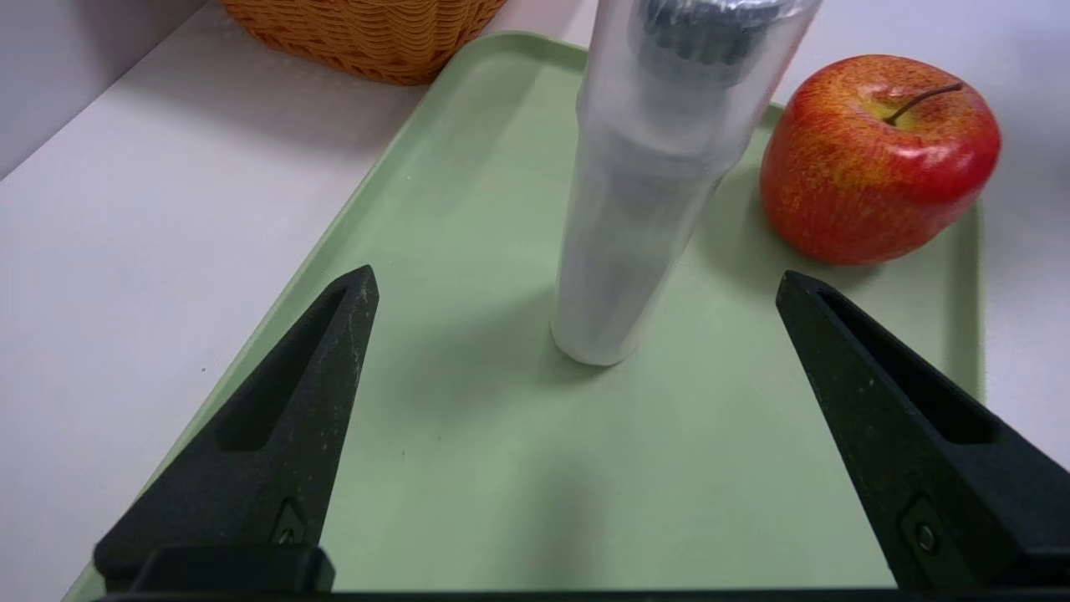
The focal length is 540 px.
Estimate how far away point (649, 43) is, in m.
0.10
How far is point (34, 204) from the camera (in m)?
0.25
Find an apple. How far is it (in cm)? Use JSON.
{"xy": [882, 153], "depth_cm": 18.4}
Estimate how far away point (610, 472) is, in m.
0.20
